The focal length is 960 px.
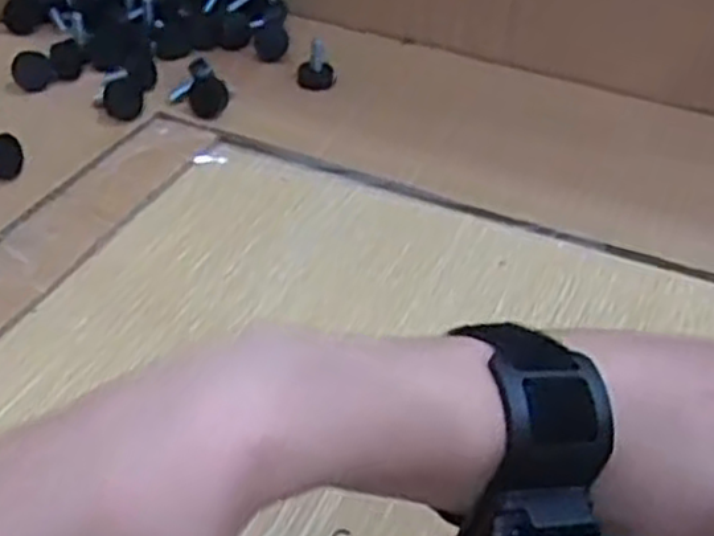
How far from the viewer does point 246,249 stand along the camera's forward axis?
532 mm

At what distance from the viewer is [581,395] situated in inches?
11.49

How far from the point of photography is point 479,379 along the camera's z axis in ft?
0.935

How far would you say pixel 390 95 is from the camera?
2.104ft

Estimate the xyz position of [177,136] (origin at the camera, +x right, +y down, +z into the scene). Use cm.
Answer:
(-11.6, -8.5, 61.5)

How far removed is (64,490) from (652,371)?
183mm

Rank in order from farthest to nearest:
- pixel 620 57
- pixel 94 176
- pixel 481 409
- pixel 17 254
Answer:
1. pixel 620 57
2. pixel 94 176
3. pixel 17 254
4. pixel 481 409

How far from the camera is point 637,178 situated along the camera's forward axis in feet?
1.942

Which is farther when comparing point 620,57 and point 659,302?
point 620,57

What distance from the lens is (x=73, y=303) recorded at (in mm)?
493

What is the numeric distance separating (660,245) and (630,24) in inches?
9.69

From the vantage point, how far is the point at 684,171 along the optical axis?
0.595 meters

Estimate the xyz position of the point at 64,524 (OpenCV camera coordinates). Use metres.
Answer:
(-0.075, 0.066, 0.247)

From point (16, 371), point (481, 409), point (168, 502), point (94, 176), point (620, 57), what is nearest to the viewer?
point (168, 502)

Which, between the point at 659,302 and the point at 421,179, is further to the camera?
the point at 421,179

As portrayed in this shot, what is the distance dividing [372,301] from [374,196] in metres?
0.096

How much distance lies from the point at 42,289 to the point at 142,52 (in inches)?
9.20

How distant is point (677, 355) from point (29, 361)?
0.981ft

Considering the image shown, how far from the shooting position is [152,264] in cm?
52.8

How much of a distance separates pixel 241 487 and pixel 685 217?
0.392 metres

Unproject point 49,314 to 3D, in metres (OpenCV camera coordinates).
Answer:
(-0.157, 0.024, 0.488)

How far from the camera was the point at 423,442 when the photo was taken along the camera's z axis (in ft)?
0.876
